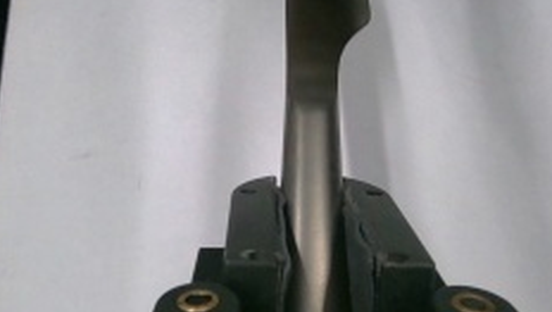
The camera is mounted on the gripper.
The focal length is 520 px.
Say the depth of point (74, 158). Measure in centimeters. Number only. 16.6
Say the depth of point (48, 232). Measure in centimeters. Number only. 15.6
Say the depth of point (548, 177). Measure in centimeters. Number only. 16.5
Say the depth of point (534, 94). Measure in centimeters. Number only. 17.7
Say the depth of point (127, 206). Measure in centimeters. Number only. 16.0
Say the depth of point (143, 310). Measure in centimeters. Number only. 14.7
